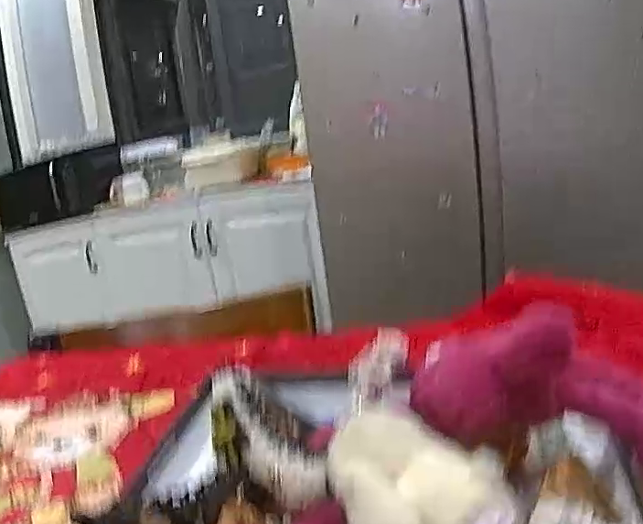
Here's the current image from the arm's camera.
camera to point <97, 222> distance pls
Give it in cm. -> About 195.7 centimetres.
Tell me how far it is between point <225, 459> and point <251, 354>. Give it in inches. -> About 9.7 inches.
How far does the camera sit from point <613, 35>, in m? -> About 1.104 metres.
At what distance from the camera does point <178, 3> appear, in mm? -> About 2169 millimetres.
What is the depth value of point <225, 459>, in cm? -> About 33.7 centimetres.
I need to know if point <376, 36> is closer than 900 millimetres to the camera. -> Nope.
